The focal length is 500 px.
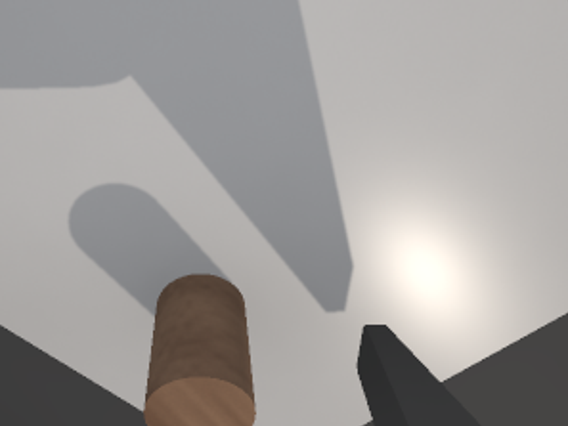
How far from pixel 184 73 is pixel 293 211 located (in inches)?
1.69

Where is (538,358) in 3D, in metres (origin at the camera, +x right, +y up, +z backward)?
(0.090, -0.052, -0.203)

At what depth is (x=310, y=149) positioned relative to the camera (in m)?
0.116

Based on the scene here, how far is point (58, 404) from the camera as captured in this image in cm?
18.8

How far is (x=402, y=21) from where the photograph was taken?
4.06 inches

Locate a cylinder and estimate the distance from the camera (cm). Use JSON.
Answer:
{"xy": [199, 365], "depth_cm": 10.6}

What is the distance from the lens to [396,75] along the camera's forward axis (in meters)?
0.109

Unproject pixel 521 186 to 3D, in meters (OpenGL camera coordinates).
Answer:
(0.055, 0.007, -0.129)

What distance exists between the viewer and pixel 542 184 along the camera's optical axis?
5.09 inches

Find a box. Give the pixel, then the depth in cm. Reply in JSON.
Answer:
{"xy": [241, 107], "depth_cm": 10.8}

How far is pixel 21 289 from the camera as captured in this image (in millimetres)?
126

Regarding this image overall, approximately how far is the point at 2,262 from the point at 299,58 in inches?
3.53

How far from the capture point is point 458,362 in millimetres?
161

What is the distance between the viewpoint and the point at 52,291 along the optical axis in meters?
0.127
